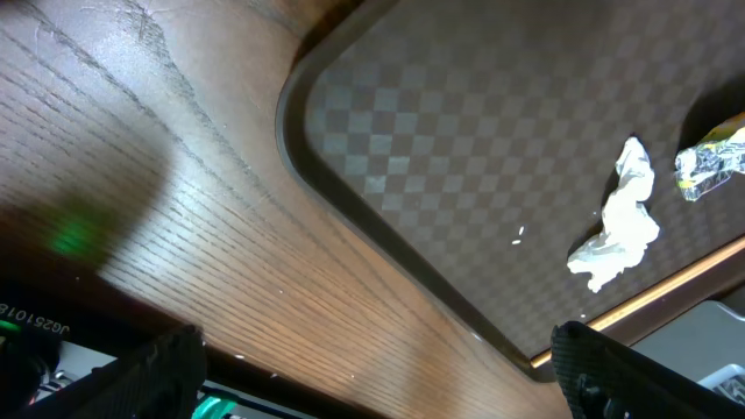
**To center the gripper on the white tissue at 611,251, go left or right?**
Right, that's it.

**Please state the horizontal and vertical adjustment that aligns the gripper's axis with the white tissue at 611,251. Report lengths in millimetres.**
It's 183 millimetres right and 84 millimetres down.

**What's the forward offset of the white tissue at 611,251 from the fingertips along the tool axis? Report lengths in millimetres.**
Approx. 175 millimetres.

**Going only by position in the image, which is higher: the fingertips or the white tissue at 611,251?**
The white tissue at 611,251 is higher in the image.

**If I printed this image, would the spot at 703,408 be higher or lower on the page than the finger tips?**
The spot at 703,408 is lower in the image.

